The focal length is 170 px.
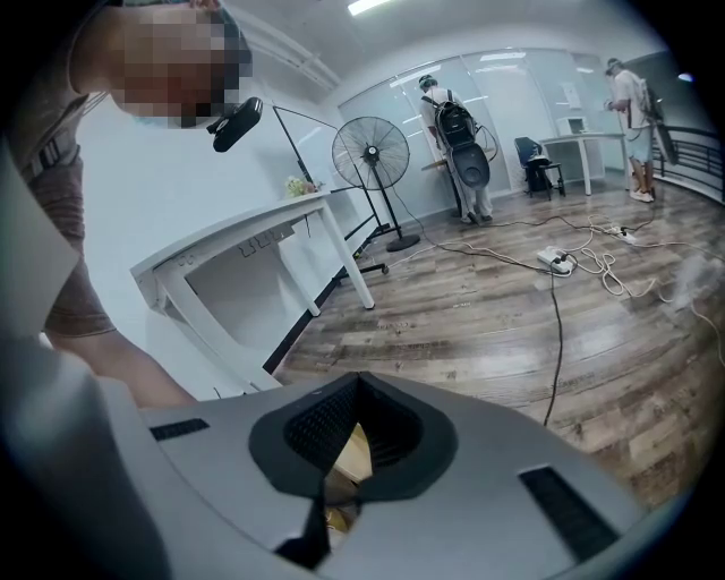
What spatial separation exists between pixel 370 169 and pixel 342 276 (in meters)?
1.223

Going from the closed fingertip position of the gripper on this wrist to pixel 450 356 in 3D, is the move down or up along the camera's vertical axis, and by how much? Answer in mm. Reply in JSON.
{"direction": "down", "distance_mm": 228}

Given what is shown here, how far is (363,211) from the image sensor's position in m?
2.834

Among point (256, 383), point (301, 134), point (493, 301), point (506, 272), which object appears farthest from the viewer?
point (301, 134)

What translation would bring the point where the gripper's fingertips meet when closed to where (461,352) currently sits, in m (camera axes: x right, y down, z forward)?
(0.412, 0.213, 0.500)

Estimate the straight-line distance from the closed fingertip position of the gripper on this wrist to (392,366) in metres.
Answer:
0.686

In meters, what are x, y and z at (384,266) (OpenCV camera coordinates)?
(0.210, -0.173, 1.484)

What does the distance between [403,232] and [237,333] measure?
2.389 metres

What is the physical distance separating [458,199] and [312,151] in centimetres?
200.6

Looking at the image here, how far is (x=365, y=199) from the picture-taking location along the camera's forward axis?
3.003m

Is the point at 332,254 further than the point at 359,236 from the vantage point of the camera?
No

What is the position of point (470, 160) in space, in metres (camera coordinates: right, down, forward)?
(1.052, -1.207, 1.257)

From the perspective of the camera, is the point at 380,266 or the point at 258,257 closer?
the point at 258,257

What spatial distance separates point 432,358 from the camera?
0.653 meters

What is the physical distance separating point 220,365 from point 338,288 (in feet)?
3.937

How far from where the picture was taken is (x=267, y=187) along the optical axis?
1.240 m

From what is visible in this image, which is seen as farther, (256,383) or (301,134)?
(301,134)

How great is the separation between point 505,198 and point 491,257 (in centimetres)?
205.0

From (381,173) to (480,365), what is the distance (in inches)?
76.35

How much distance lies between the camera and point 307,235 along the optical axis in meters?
1.572

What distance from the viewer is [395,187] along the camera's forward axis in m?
2.830

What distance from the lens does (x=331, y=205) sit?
2.003 meters

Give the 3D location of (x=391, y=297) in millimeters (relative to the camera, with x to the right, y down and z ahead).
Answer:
(214, 75, 1181)

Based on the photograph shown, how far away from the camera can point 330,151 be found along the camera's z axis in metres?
1.670

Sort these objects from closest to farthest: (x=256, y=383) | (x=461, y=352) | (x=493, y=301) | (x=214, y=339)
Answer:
(x=214, y=339), (x=256, y=383), (x=461, y=352), (x=493, y=301)

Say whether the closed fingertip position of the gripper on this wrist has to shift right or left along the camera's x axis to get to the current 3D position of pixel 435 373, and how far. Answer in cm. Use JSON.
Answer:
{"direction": "right", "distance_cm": 29.6}

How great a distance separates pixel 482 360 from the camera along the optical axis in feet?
1.757
